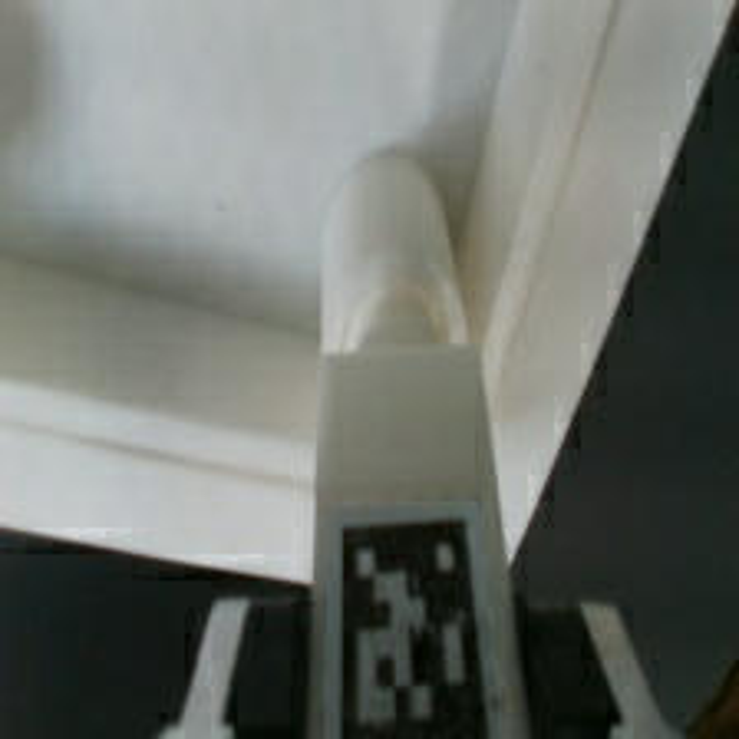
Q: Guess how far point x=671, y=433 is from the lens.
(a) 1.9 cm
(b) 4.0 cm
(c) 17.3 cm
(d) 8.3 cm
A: (c)
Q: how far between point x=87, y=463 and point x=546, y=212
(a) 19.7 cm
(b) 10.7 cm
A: (b)
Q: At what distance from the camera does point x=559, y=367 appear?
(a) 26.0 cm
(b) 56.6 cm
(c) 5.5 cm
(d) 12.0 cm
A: (d)
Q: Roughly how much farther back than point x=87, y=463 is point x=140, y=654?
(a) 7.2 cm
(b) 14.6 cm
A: (a)
